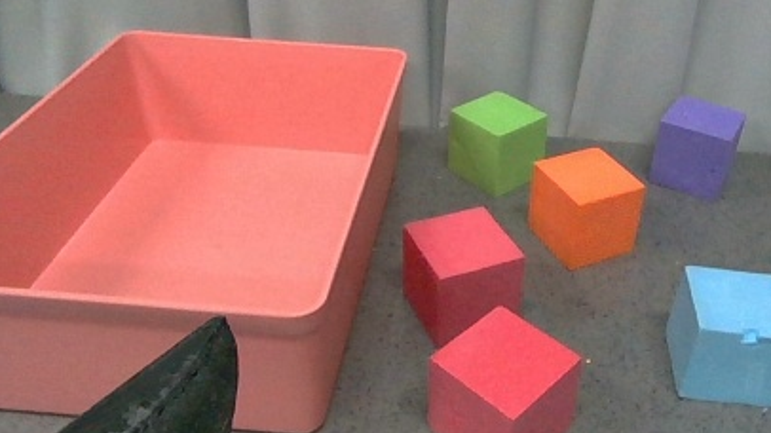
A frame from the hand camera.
> What's the along-axis gap between the gripper tips and the blue block at (733, 329)? In cm, please.
About 26.0 centimeters
> Does the blue block at (733, 329) lie left or right of the jaws?
Right
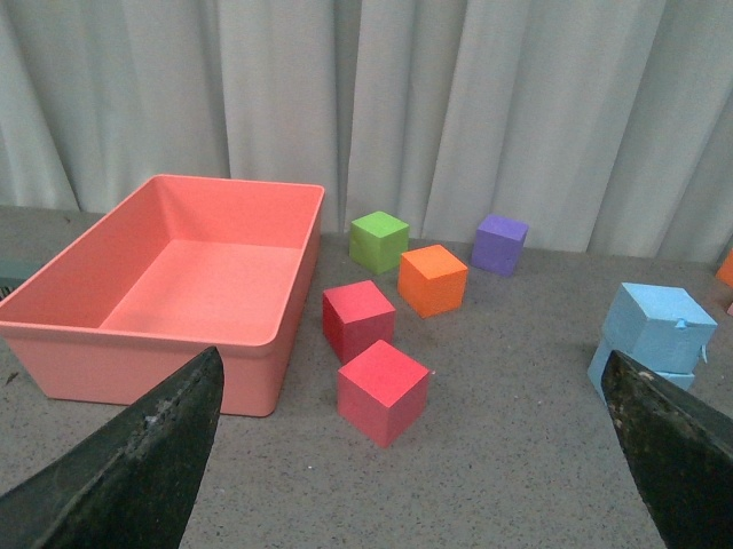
> What's the along-axis gap between the gripper tips and the blue block at (657, 325)? In cm, please.
About 24.1 centimeters
> Does the blue block at (657, 325) lie left or right of the jaws?
Right
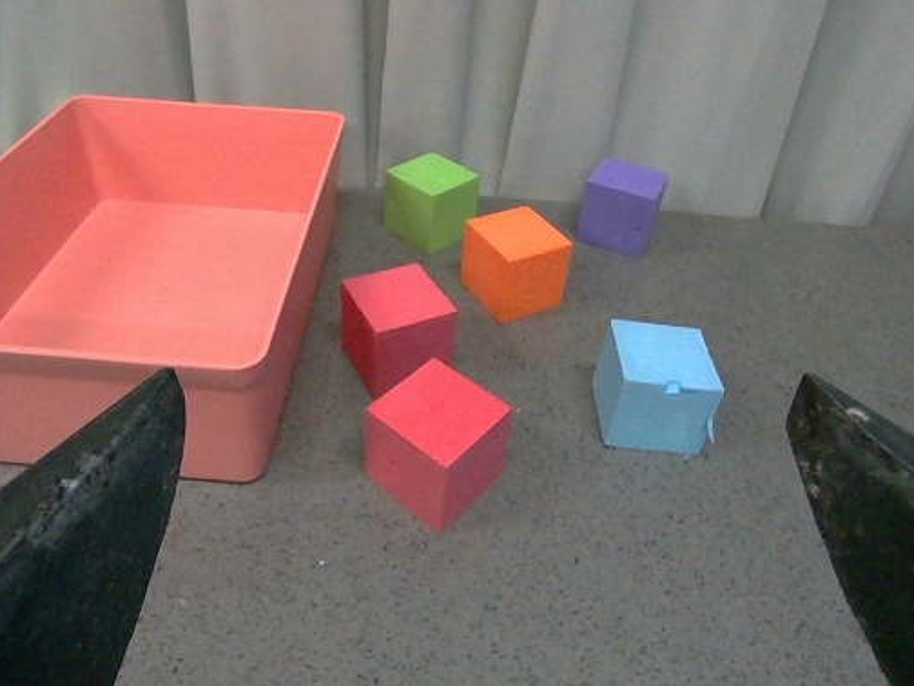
> What's the along-axis gap between the gripper tips and the blue block at (659, 389)? In cm, please.
About 25.7 centimeters
> Does the blue block at (659, 389) lie left or right of the jaws?
Right
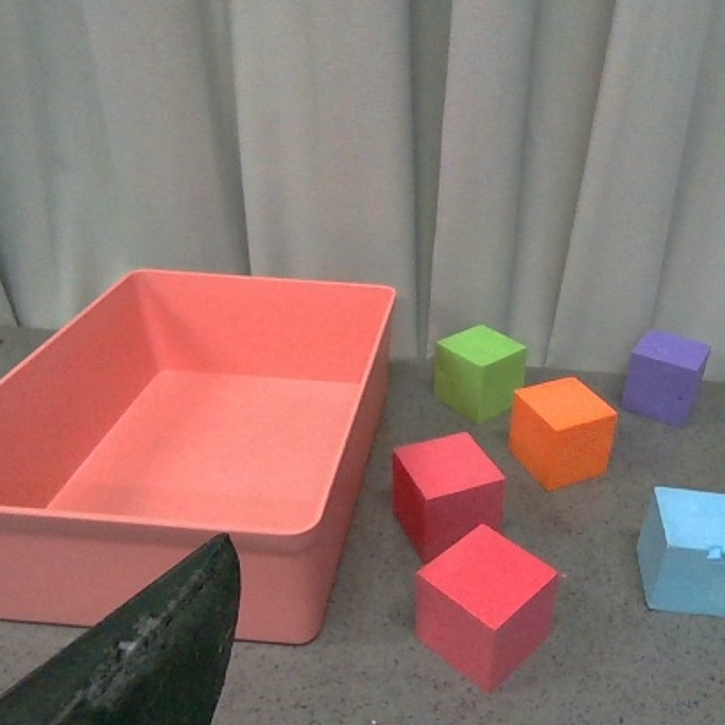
> What's the along-axis gap between the gripper tips and the blue block at (701, 554)? In cm, please.
About 25.8 centimeters
> Does the blue block at (701, 554) lie left or right of the jaws?
Right
